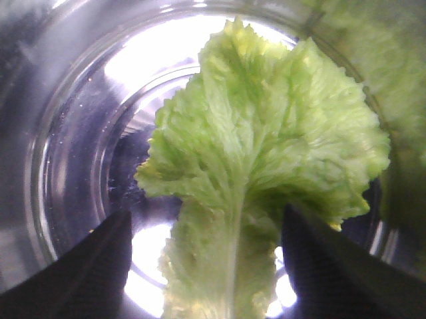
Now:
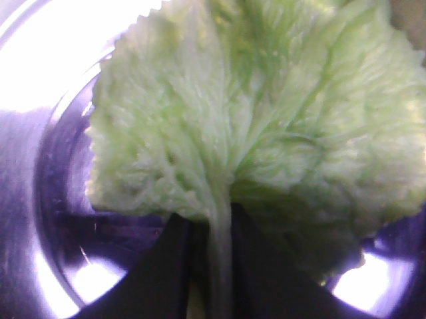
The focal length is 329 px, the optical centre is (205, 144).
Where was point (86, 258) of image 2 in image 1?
[137, 220]
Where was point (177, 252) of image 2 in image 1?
on the gripper
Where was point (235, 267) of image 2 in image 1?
on the gripper
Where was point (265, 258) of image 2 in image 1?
on the gripper
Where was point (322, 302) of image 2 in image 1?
on the gripper
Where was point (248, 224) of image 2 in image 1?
on the gripper
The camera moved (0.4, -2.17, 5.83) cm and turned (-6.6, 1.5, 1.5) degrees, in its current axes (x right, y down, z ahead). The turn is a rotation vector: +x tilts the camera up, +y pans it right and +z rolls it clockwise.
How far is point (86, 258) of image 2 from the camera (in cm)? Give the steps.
In image 1: (137, 220)
Lens distortion: small
Without the rotation = (137, 220) rotated by (6.6, -1.5, -1.5) degrees = (131, 183)
Parallax in y = 183 − 258 = -75 px
Pixels from centre = 183 − 144 = 39 px
Depth = (focal length × move down − pixels from centre × move ahead) / parallax = (329 × (-2.17) − 39 × 5.83) / (-75) = (-713.93 − 227.37) / (-75) = -941.3 / (-75) = 12.6 cm
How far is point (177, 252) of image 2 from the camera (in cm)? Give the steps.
In image 1: it moves with the camera, so can't triangulate
Estimated depth ≈ 8.5 cm
